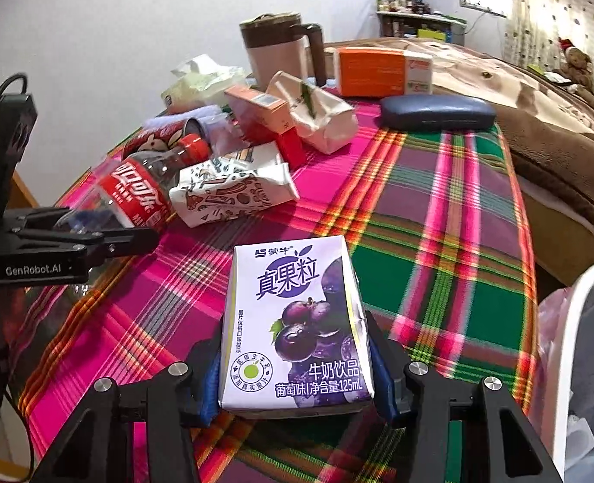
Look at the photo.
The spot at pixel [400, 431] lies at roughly 0.084 metres from the camera.
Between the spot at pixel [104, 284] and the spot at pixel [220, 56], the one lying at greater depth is the spot at pixel [220, 56].
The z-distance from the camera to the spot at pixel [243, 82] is 0.373 metres.
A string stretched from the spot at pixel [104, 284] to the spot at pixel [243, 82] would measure 0.365 metres.
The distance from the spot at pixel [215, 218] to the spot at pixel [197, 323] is 0.068 metres.
